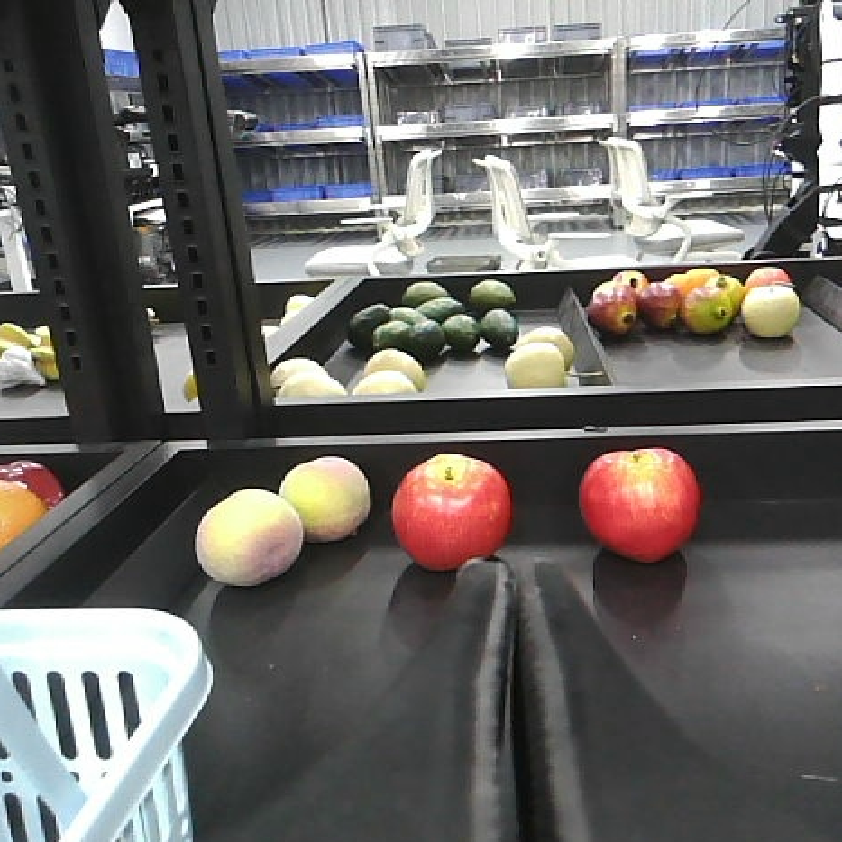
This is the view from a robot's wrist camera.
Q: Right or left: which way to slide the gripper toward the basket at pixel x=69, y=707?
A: left
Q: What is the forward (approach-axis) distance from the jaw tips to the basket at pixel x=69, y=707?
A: 23.4 centimeters
